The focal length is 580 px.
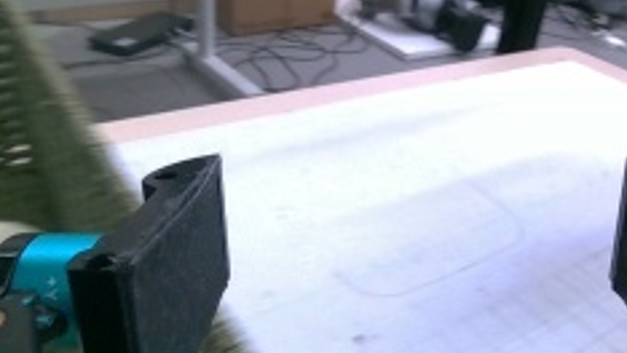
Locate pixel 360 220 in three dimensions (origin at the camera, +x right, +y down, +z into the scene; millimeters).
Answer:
(32, 29, 388)

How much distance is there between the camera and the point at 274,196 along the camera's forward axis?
1.326ft

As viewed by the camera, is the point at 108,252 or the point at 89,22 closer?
the point at 108,252

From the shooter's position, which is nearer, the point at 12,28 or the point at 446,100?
the point at 12,28

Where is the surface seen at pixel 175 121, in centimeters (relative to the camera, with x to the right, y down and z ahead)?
(-11.6, -4.7, 50.5)

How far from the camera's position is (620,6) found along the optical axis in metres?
3.29

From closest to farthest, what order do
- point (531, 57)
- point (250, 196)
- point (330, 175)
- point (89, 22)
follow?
point (250, 196) → point (330, 175) → point (531, 57) → point (89, 22)

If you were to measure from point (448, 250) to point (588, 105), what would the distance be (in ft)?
1.04

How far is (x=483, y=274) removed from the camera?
0.35m

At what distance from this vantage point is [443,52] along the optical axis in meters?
2.46

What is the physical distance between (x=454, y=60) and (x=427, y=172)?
6.886 feet

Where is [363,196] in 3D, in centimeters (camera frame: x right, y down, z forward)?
(3.6, 1.4, 41.0)

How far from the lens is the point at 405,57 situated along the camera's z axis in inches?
94.32

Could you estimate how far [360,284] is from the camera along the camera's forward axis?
0.33 metres

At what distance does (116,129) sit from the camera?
49.4cm

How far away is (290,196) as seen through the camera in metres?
0.41

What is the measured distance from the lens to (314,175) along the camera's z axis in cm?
43.1

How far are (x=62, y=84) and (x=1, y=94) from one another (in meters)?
0.14

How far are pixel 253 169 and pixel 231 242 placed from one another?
8.3 centimetres

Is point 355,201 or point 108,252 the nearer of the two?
point 108,252

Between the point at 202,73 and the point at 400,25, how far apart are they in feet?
3.34

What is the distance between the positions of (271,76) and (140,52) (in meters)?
0.51

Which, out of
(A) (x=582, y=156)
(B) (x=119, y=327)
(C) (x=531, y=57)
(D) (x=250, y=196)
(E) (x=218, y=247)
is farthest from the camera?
(C) (x=531, y=57)
